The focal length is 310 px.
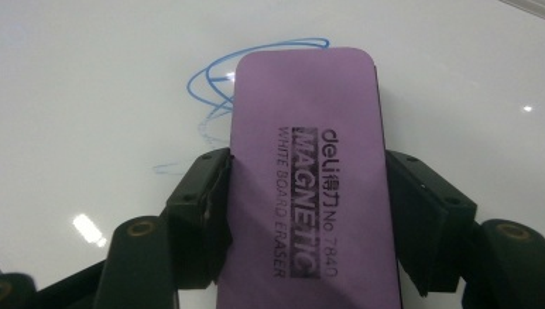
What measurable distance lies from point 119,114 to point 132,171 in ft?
0.10

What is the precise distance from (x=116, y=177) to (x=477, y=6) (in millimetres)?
186

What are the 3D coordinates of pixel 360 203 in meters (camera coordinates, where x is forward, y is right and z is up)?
(0.082, 0.024, -0.013)

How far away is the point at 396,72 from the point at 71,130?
0.15 m

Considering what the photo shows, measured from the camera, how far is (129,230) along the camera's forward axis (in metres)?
0.07

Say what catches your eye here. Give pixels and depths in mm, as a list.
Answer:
- blue scribble (212, 85): 145 mm
- purple eraser (304, 194): 84 mm

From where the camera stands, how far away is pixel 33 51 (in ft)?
0.54

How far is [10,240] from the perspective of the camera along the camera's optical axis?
0.13 metres

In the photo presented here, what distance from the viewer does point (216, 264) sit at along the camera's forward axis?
7.6cm

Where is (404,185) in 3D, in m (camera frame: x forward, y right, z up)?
(0.077, 0.033, -0.008)

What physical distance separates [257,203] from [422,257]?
0.04m

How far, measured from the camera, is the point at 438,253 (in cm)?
6.7

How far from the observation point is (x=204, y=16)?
0.16 meters

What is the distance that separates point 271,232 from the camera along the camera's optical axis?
0.08 metres

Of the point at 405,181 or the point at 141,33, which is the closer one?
the point at 405,181

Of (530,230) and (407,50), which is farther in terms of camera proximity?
(407,50)

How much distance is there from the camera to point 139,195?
0.423 feet

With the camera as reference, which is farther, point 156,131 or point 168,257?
point 156,131
